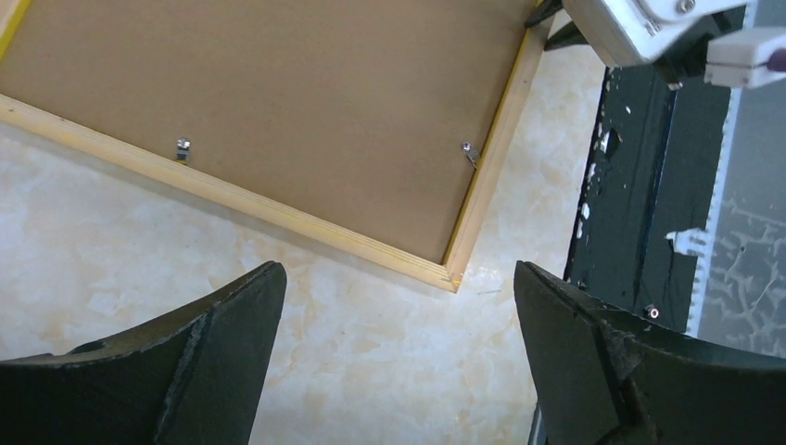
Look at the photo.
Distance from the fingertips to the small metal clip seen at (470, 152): 18 cm.
